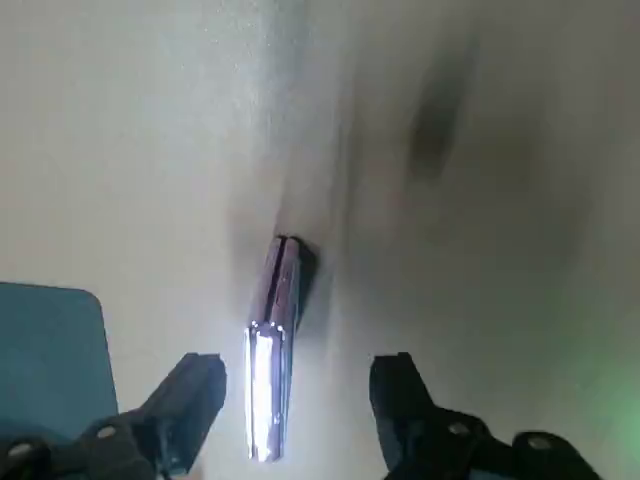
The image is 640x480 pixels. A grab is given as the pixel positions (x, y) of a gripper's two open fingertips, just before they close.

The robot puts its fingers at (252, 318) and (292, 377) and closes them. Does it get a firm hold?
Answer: No

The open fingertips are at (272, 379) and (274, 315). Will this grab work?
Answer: No

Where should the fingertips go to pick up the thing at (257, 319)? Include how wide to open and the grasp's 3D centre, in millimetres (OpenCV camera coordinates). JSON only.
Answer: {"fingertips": [[233, 346], [313, 351]], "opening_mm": 38, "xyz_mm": [-23, 49, 181]}

